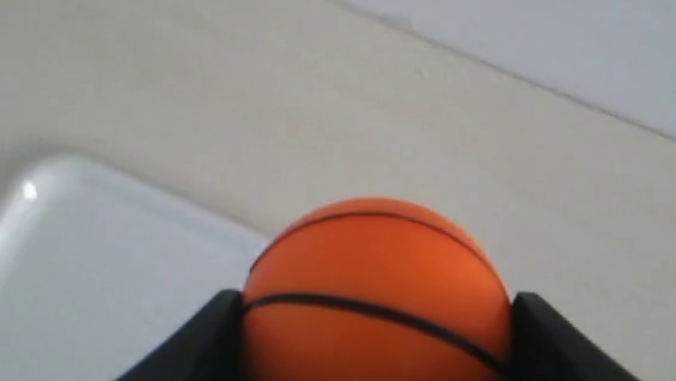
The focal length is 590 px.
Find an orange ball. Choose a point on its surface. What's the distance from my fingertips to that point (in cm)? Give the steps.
Where the fingertips would meet: pixel (378, 335), depth ≈ 12.0 cm
Orange ball: pixel (376, 334), depth ≈ 9.6 cm
Ahead = object depth - fingertip depth = 9.6 - 12.0 = -2.4 cm
Right of the fingertips ≈ 0.0 cm
Down from the fingertips ≈ -0.6 cm
Total distance = √(ahead² + right² + down²) = √((-2.4)² + 0.0² + (-0.6)²) = 2.5 cm
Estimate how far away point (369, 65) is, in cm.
38.4
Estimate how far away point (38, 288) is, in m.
0.32
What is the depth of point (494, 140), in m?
0.37
